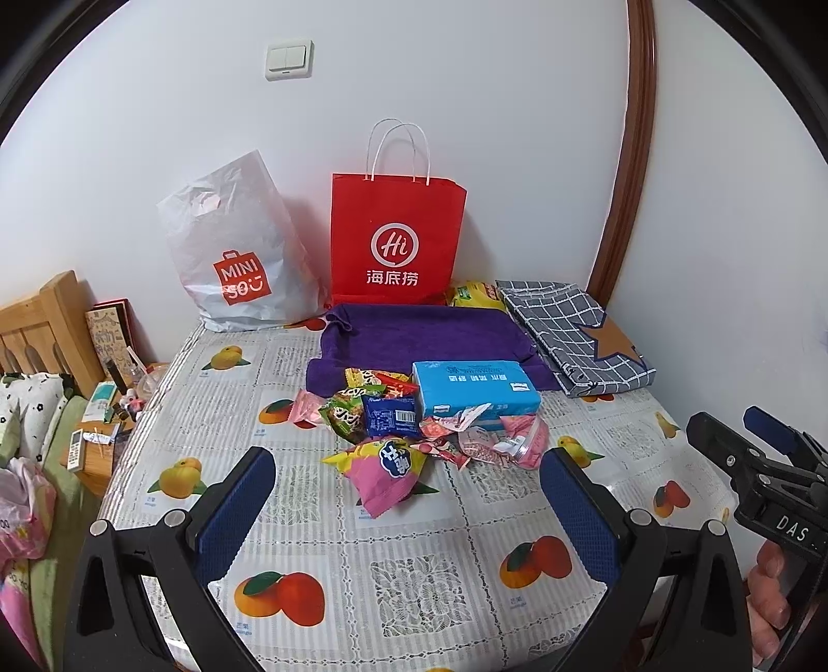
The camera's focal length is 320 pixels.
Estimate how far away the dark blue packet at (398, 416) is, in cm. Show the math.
True span ≈ 5.7 cm
Endpoints: (364, 416), (417, 416)
Span in pixels = 417 − 364 = 53 px
Distance from the camera = focal length × true span / span in pixels = 320 × 5.7 / 53 = 34.4 cm
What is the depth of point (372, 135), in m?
0.49
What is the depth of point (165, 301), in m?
0.61
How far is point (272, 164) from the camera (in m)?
0.49
